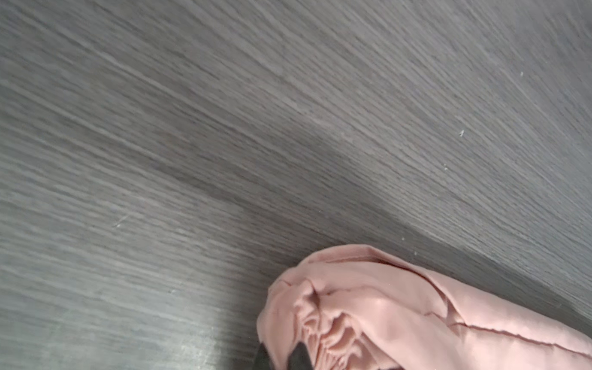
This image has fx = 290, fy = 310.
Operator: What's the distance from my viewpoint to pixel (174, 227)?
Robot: ~12.3 centimetres
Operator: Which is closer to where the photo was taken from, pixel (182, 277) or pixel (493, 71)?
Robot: pixel (182, 277)
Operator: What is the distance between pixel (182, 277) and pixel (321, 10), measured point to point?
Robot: ~12.9 centimetres
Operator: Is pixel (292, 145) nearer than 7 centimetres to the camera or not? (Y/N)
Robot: N
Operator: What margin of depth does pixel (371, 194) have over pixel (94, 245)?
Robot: ~5.1 centimetres
